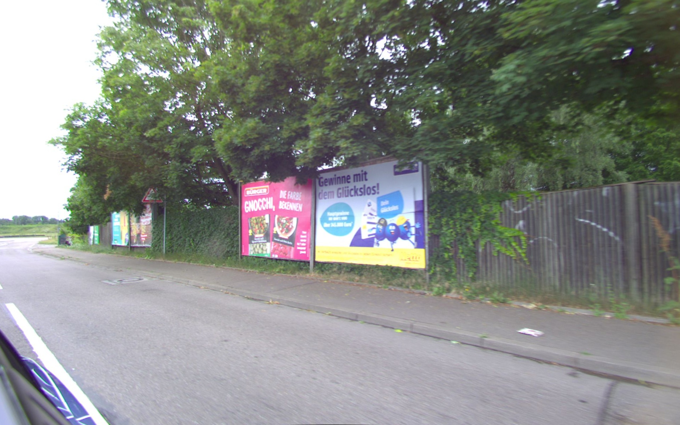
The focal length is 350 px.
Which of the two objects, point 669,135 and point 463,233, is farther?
point 669,135

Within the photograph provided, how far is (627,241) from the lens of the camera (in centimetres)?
565

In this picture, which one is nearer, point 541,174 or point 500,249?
point 500,249

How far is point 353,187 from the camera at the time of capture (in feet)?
31.0

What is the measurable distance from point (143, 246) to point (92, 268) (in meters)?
3.71

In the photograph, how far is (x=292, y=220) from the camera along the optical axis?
433 inches

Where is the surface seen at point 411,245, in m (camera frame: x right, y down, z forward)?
(1.76, 0.75, 8.10)

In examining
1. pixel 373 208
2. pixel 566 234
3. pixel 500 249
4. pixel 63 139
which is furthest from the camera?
pixel 63 139

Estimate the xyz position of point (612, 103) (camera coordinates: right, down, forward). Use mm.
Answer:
(5519, -2082, 7031)

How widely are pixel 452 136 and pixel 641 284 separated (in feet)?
11.9

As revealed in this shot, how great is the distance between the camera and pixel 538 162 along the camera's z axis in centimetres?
873

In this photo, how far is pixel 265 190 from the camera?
39.2 feet

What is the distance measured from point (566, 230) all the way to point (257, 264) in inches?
342

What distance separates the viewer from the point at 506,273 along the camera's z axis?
6684 mm

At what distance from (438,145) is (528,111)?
1.46 m

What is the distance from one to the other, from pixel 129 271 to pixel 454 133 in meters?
12.0

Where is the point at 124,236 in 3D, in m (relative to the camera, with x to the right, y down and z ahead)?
(-12.90, 1.50, 21.69)

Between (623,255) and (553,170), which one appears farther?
(553,170)

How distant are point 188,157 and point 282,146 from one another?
6173 mm

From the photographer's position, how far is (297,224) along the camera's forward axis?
10.8 metres

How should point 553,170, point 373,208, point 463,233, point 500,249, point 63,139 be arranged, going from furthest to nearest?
point 553,170
point 63,139
point 373,208
point 463,233
point 500,249

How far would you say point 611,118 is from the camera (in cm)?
715

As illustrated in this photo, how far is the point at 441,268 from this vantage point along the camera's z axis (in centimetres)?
760
